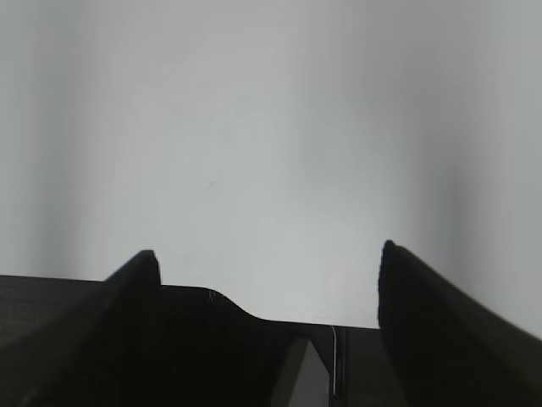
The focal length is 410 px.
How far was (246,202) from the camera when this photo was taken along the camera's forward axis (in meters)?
0.377

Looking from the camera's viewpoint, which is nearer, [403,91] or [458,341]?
[458,341]

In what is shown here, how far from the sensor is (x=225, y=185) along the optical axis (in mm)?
381

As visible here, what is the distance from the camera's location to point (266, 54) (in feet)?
1.236

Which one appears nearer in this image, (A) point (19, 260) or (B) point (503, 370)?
(B) point (503, 370)

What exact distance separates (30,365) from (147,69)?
0.368 meters

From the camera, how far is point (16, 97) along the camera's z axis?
422 millimetres

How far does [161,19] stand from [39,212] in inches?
8.78

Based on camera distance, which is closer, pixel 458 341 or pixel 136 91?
pixel 458 341

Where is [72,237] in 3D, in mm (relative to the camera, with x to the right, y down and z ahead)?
(-195, 48, 407)

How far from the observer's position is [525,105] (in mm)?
337

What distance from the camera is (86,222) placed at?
40.4cm

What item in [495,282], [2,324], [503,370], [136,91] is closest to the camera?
[503,370]

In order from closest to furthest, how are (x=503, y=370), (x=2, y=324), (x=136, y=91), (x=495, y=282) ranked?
(x=503, y=370)
(x=495, y=282)
(x=136, y=91)
(x=2, y=324)

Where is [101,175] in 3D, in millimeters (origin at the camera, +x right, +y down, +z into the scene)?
(-166, -13, 403)

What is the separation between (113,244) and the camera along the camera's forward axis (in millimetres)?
399

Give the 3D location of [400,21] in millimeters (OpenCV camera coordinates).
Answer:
(109, -141, 356)

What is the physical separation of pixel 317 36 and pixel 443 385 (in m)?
0.333

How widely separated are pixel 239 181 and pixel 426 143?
16.5cm

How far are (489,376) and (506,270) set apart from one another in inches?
12.15

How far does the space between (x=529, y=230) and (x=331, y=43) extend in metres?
0.224

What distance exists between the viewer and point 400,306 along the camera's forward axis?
10.5 centimetres

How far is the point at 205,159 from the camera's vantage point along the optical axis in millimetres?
385
